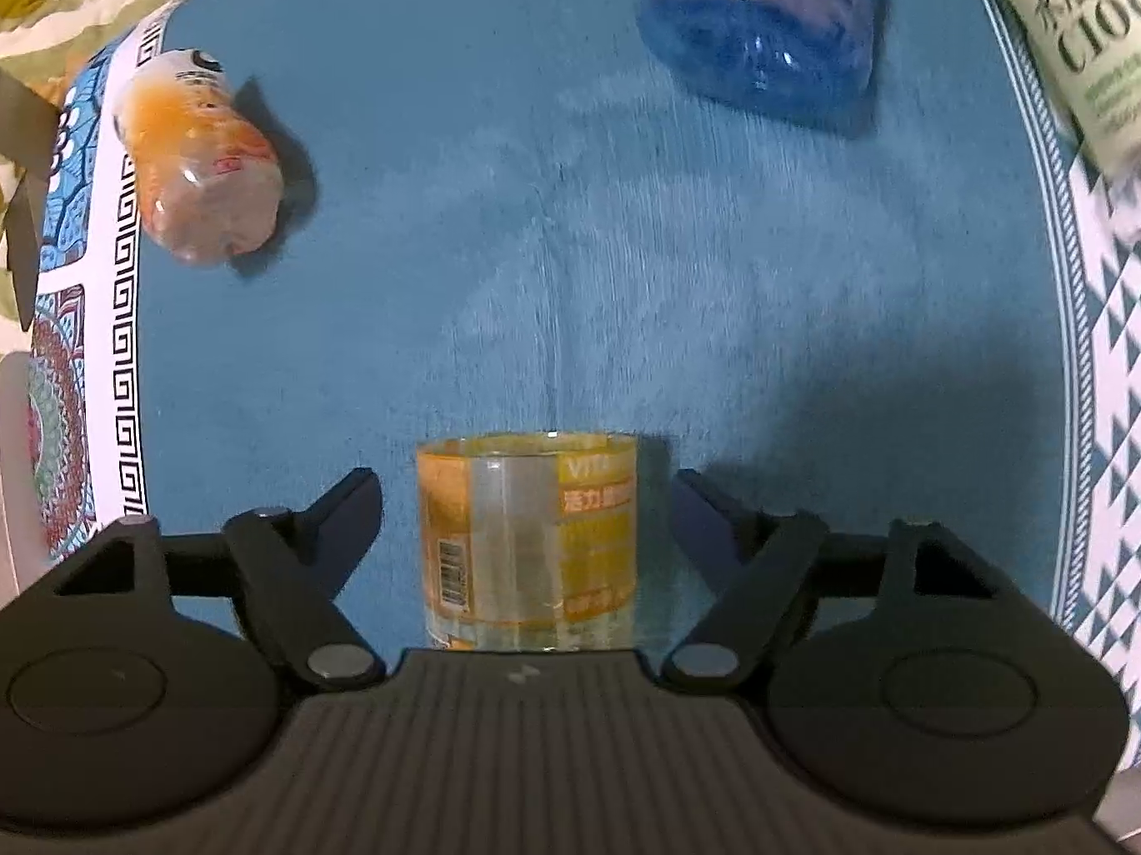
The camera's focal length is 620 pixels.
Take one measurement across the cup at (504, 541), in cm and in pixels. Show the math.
Actual size ≈ 5.5 cm
Opposite edges: (420, 543), (639, 540)
Size in pixels = √((639 - 420)² + (543 - 540)²) = 219 px
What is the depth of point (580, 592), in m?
0.136
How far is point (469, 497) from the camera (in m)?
0.138
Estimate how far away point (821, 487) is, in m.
0.163
